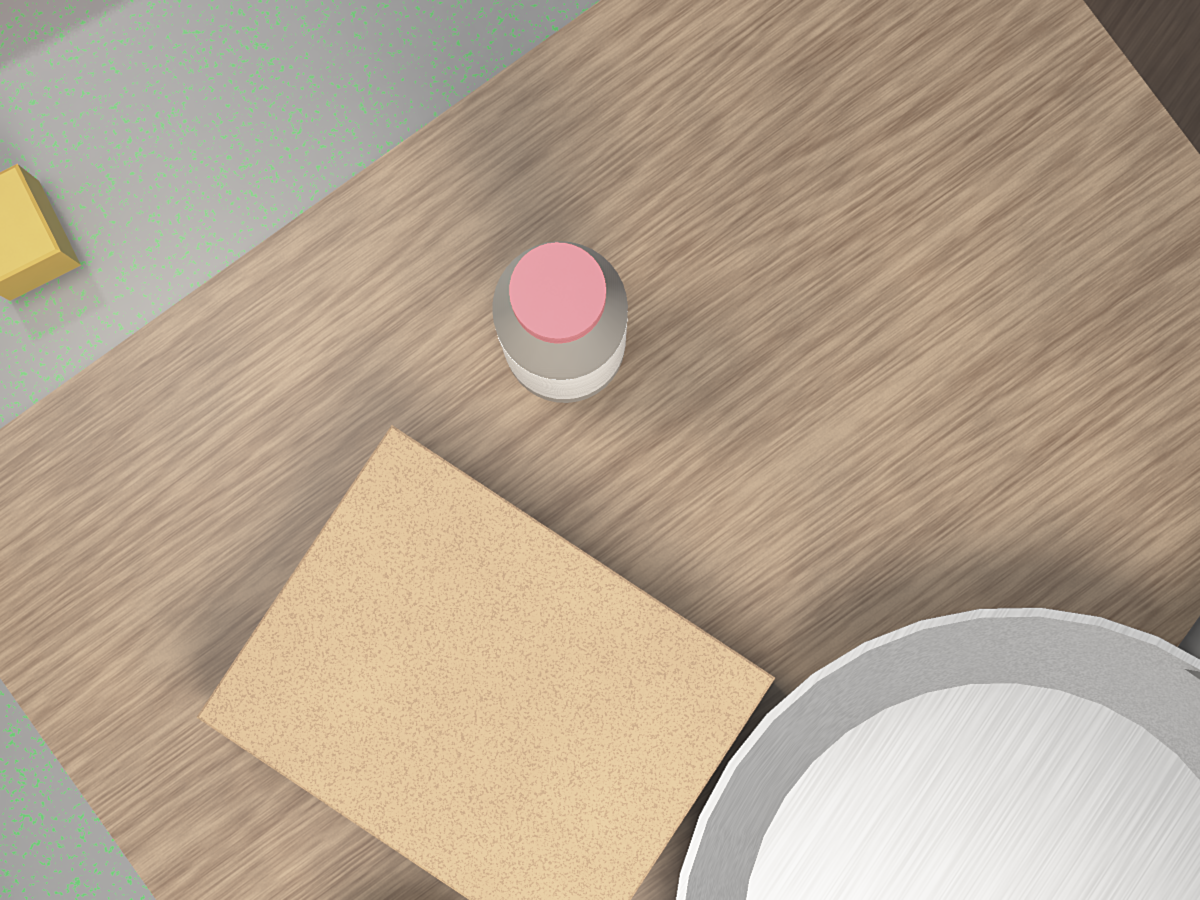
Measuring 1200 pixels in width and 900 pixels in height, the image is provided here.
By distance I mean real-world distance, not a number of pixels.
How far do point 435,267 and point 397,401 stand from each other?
5.1 centimetres

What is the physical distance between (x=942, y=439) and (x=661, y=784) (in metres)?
0.17

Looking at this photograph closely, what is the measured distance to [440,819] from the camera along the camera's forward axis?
799mm

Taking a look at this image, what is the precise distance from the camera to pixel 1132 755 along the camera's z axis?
83.9 cm

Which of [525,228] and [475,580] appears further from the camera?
[525,228]

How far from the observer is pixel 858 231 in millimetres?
858

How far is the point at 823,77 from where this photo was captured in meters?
0.86

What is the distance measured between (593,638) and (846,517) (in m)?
0.11

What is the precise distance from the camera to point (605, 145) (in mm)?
860

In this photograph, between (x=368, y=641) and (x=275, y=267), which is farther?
(x=275, y=267)

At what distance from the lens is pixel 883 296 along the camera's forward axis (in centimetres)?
85.6

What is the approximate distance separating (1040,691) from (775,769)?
0.10m

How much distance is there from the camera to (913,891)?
2.742 feet

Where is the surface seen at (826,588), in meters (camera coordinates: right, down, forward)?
(0.083, 0.051, 0.848)

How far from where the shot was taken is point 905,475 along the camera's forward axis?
0.85 m

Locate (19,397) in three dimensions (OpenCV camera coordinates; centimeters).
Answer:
(-21.3, -1.9, 85.4)
